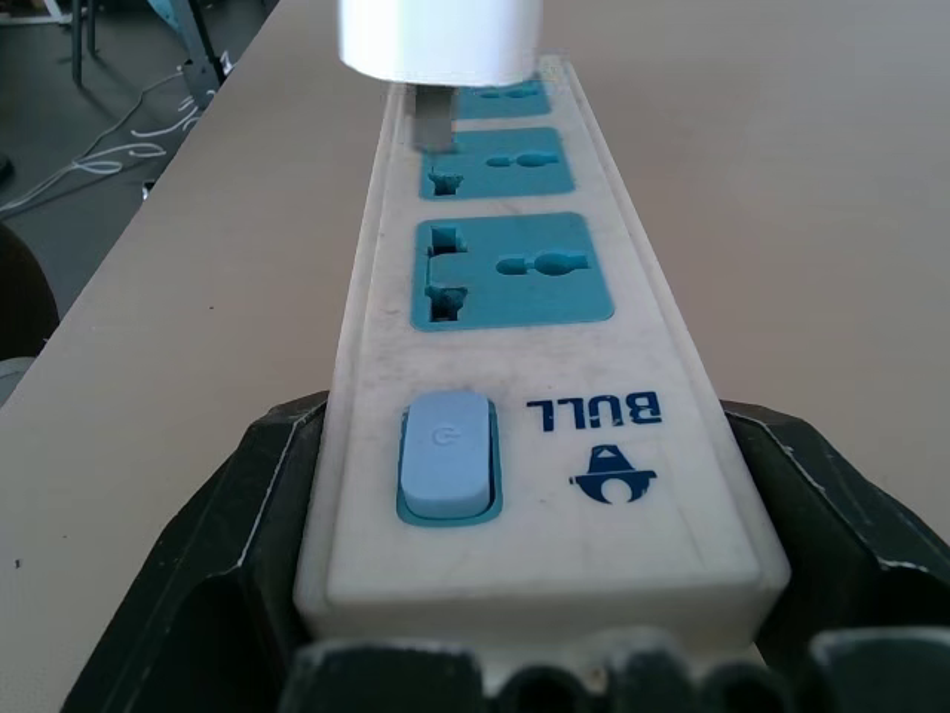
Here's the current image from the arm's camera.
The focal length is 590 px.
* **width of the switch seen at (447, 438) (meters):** 0.011
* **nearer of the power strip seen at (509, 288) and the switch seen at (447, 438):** switch
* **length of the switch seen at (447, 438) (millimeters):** 17
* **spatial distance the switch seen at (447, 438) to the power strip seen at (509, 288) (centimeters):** 3.5
